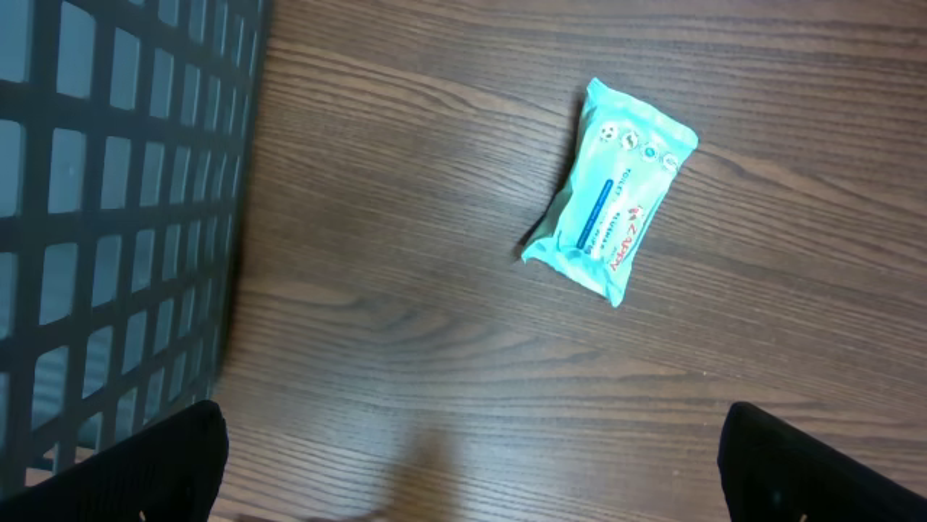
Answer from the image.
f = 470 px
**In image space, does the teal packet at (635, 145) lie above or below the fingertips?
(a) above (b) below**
a

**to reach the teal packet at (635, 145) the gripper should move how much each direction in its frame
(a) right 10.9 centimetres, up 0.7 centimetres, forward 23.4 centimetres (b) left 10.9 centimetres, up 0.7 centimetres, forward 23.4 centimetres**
a

